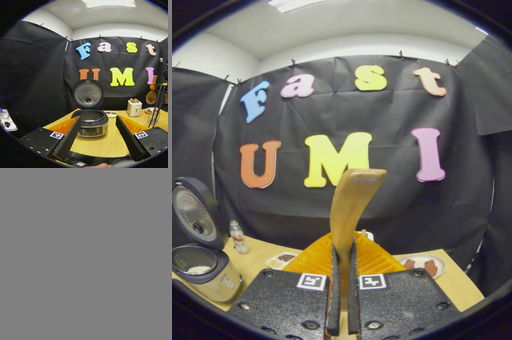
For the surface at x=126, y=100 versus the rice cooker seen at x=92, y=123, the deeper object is the surface at x=126, y=100.
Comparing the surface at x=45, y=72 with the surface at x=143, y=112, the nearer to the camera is the surface at x=143, y=112.
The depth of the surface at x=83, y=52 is 1.122 m.
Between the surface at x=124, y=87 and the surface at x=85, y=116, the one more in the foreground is the surface at x=85, y=116.
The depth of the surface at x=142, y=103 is 0.786 m.
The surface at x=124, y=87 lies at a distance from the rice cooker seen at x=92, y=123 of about 0.782 m.
